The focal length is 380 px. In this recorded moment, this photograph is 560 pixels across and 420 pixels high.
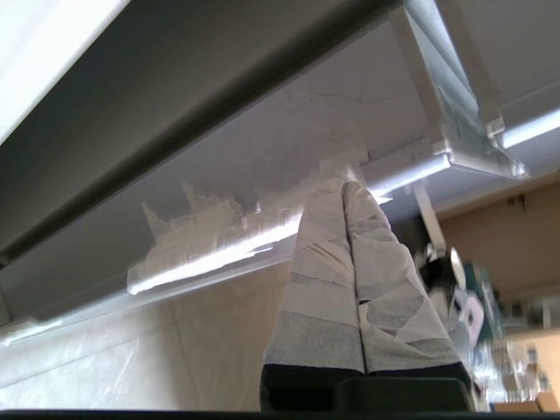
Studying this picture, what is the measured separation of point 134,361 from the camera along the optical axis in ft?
3.970

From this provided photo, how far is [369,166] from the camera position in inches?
6.76

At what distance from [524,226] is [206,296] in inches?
69.90

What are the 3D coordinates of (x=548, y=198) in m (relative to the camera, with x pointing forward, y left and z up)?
(1.984, -1.481, 0.067)

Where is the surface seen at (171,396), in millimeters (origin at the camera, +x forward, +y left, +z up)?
(1242, 349, -603)

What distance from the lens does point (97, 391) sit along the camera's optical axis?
1.103 metres

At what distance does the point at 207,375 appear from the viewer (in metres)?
1.369

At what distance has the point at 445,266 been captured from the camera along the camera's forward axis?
847mm

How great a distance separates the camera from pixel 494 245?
7.015 feet

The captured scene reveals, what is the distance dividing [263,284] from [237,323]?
9.95 inches

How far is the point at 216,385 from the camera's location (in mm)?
1373

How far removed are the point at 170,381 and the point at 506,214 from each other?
196.2 cm

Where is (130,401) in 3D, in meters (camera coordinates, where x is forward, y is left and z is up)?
(1.143, 0.439, -0.566)

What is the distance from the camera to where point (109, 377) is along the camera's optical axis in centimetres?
114.4

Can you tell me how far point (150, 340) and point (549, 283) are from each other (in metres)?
1.956

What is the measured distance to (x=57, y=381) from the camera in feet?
3.428
